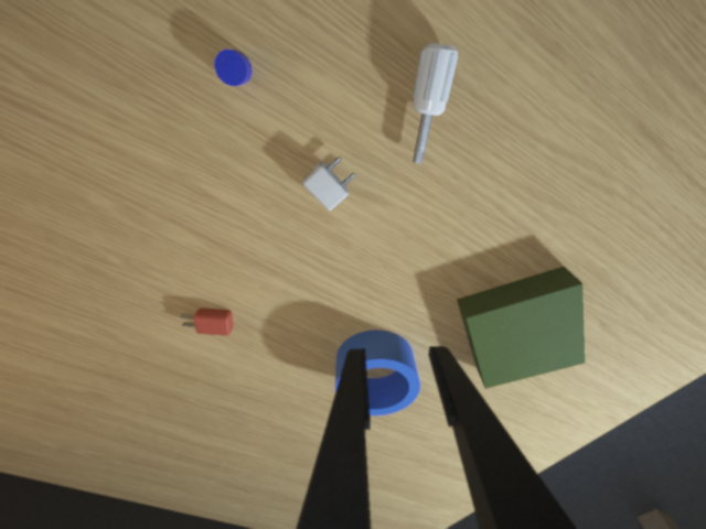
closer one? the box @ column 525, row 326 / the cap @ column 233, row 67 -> Closer: the cap
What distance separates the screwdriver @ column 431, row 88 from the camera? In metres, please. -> Estimated at 0.248 metres.
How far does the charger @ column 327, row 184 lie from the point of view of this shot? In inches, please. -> Looks like 11.5 inches.
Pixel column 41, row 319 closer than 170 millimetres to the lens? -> no
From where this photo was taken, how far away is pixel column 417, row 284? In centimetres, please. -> 37.5 centimetres from the camera.
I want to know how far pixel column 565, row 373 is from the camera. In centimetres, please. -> Approximately 45.8 centimetres.
